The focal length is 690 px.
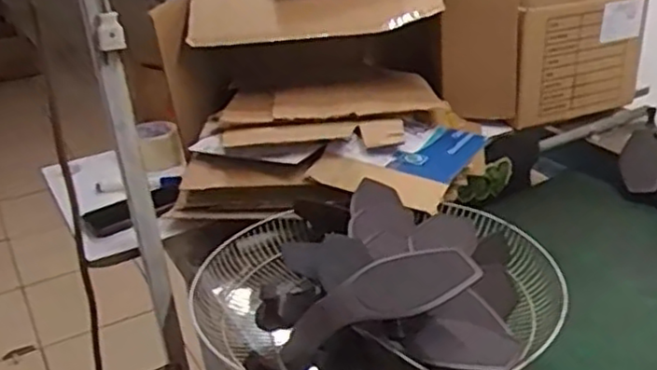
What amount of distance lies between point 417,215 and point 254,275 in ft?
0.780

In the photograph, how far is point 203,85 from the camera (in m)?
1.354

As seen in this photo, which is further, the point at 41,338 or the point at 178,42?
the point at 41,338

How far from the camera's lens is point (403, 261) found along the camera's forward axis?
2.313 feet

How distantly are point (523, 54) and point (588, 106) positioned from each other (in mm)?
201

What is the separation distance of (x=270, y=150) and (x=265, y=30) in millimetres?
256

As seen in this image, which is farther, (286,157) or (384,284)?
(286,157)

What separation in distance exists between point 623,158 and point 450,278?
65.9cm

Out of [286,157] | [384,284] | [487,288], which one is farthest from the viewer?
[286,157]

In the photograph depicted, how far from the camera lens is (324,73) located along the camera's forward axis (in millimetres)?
1375

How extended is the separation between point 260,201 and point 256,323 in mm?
251

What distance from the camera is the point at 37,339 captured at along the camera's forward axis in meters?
2.213

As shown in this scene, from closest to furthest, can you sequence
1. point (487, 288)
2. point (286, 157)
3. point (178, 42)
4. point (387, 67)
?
point (487, 288), point (286, 157), point (178, 42), point (387, 67)

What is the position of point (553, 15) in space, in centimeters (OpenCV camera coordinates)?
(41.3, -31.2, 125.0)

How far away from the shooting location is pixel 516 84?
127.4cm

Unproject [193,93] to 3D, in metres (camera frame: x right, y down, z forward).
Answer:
(-0.261, -0.177, 1.360)

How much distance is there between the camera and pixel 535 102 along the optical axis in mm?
1304

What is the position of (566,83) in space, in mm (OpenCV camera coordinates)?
(460, -197, 1309)

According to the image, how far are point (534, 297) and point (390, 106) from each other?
1.366 feet

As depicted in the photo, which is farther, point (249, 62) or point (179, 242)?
point (249, 62)

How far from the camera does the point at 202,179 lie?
1.065 metres

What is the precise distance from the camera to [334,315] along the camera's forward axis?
67.1cm

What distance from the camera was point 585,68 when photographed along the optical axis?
1311 millimetres
